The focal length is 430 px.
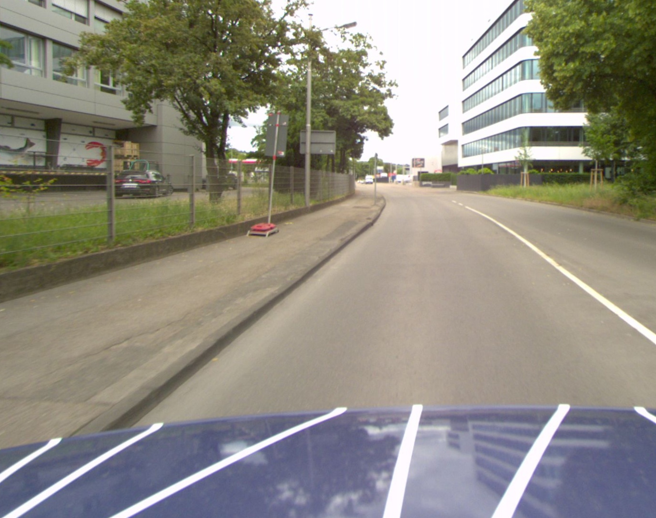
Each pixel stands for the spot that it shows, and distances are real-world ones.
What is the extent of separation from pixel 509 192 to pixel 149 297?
102 feet

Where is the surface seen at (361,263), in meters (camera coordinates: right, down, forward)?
(0.80, 0.10, 9.80)

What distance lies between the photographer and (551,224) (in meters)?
15.3

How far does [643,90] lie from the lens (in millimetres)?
14734

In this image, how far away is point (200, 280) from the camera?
7.94 m

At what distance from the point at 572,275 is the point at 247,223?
8.81 metres

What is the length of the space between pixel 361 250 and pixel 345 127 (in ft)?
81.7

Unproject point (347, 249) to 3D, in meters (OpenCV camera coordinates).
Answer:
(0.58, -0.27, 11.75)

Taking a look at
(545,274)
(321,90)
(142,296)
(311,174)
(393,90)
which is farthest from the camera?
(393,90)

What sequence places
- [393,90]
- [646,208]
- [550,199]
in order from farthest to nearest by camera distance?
[393,90] → [550,199] → [646,208]

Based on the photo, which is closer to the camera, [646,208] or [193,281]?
[193,281]

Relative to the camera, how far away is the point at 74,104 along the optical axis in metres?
25.6

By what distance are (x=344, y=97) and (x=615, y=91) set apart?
20.4 metres

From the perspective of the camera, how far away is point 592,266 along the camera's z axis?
319 inches

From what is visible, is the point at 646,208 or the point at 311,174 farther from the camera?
the point at 311,174

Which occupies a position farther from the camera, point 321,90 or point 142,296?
point 321,90

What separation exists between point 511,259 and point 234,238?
692cm

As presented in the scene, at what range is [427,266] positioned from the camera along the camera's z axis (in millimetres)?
8604

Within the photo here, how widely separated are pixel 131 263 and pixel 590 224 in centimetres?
1452

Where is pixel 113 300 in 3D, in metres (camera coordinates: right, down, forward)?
(-2.78, 0.49, 6.76)

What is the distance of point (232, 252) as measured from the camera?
10626 mm

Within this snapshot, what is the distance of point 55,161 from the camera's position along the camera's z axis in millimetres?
28201

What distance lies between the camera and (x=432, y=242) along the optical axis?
11.9m
